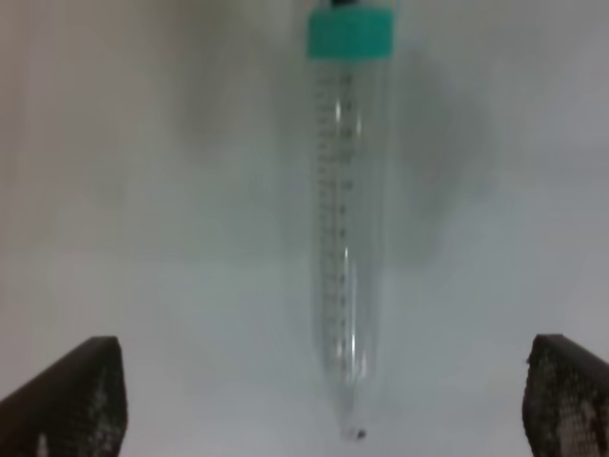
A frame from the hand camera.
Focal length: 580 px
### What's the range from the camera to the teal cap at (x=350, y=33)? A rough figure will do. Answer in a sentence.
The picture puts the teal cap at (x=350, y=33) at a depth of 15 cm.

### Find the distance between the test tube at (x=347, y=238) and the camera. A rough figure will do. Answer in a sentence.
The z-distance from the camera to the test tube at (x=347, y=238) is 17 cm.

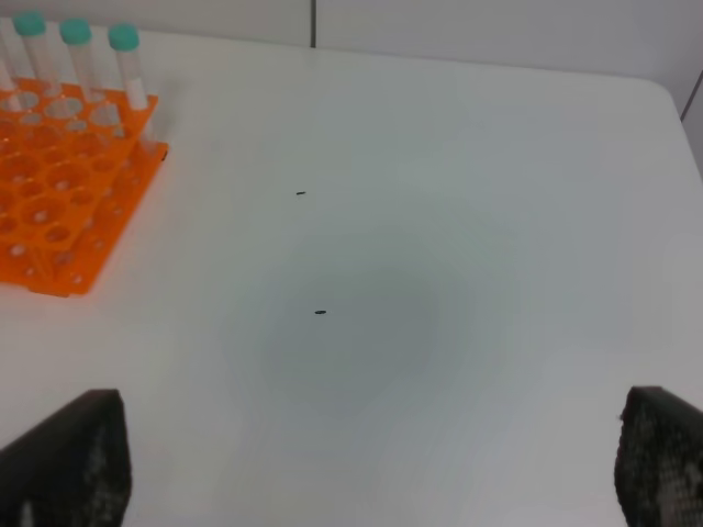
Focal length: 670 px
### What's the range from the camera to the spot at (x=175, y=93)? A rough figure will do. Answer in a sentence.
The picture puts the spot at (x=175, y=93) at a depth of 62 cm.

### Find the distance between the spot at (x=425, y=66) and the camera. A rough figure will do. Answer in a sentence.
The z-distance from the camera to the spot at (x=425, y=66) is 66 cm.

